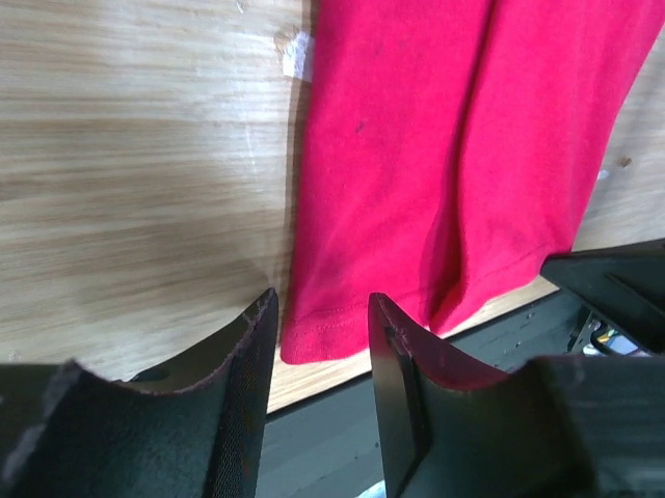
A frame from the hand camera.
viewer distance to the spot at x=397, y=147	14.9 centimeters
the spot at x=378, y=172 or the spot at x=374, y=315 farther away	the spot at x=378, y=172
far object the shirt at pixel x=416, y=157 vs the spot at x=235, y=474	the shirt at pixel x=416, y=157
the spot at x=597, y=343 depth (from camera)	40.6 centimeters
closest between the spot at x=394, y=434 and the spot at x=290, y=254	the spot at x=394, y=434
point-to-point distance the spot at x=394, y=434–the shirt at pixel x=416, y=157	10.4 centimeters
